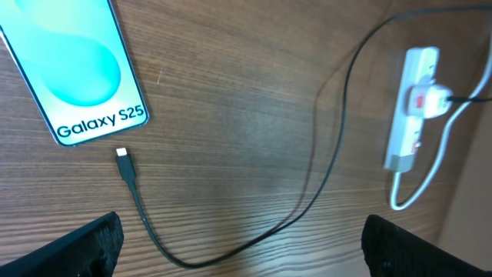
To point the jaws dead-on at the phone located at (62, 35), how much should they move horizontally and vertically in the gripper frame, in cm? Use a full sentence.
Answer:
The in-plane displacement from the gripper axis to the phone located at (62, 35) amounts to 12.9 cm to the left and 6.1 cm up.
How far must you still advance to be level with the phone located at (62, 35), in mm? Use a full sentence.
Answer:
Measured along the approach axis, the fingertips are short of the phone located at (62, 35) by 118 mm.
